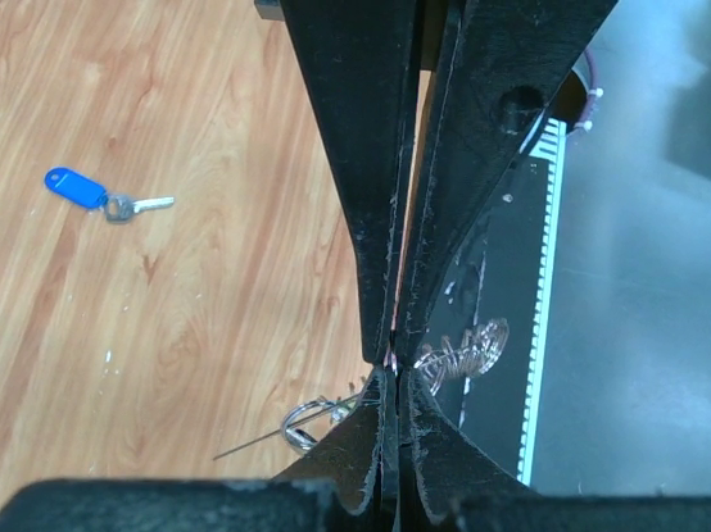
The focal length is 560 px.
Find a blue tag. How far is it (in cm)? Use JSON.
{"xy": [66, 182], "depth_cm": 42.8}
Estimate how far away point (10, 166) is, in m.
0.426
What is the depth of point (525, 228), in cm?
51.2
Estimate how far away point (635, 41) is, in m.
0.604
